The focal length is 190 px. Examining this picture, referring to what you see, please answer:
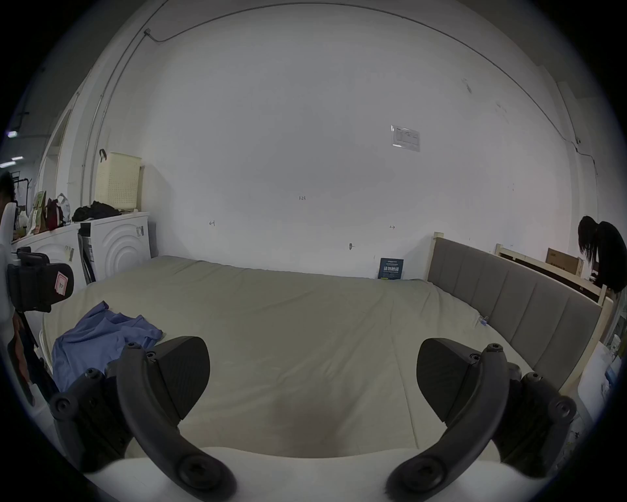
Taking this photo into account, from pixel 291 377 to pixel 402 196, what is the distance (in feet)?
3.930

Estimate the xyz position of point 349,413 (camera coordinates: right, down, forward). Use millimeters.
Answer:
(79, 355, 299)

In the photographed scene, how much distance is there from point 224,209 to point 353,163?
925 millimetres

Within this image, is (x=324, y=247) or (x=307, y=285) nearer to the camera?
(x=307, y=285)

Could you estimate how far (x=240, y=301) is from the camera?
0.723 meters

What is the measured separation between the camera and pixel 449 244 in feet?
3.059

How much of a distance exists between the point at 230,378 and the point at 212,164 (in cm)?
130.6

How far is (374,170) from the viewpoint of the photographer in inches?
43.14

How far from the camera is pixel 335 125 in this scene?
1.035 m

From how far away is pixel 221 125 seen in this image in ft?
3.405

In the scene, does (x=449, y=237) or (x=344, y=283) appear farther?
(x=449, y=237)

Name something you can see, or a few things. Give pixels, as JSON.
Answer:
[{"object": "grey padded headboard", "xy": [509, 298]}, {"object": "shirt", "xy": [99, 340]}]

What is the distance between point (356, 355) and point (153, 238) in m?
1.772

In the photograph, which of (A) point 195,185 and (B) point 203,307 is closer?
(B) point 203,307

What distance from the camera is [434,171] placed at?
42.10 inches

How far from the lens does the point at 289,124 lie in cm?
104.0

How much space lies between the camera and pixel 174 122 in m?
1.011

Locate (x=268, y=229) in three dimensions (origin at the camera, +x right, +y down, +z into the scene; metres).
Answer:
(-0.303, -0.141, 1.204)
